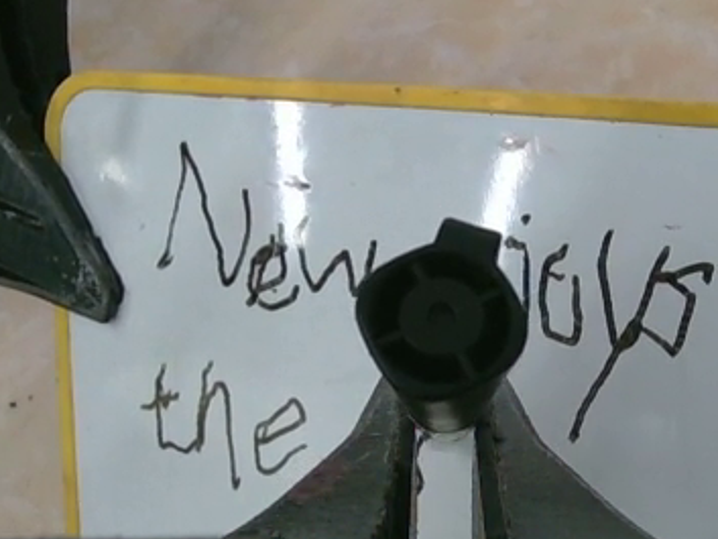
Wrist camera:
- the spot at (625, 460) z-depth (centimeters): 19.8
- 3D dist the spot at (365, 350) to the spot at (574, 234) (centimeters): 7.0
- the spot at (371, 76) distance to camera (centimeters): 42.9
